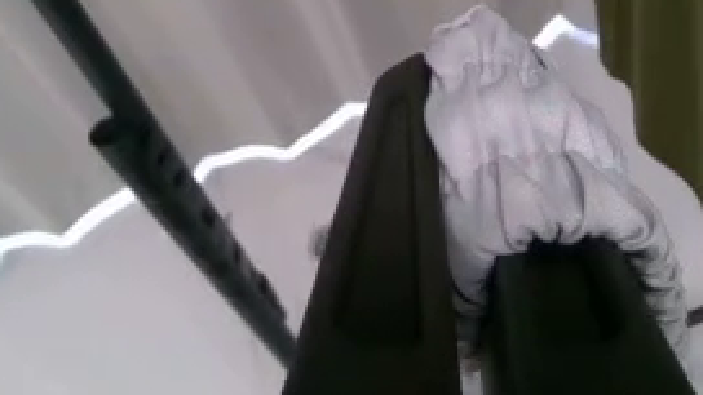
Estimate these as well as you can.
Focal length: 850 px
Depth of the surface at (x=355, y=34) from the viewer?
around 133.1 centimetres
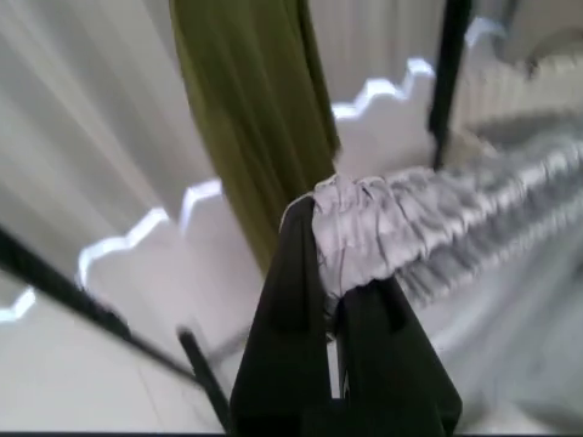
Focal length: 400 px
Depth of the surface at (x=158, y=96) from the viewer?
around 111.7 centimetres
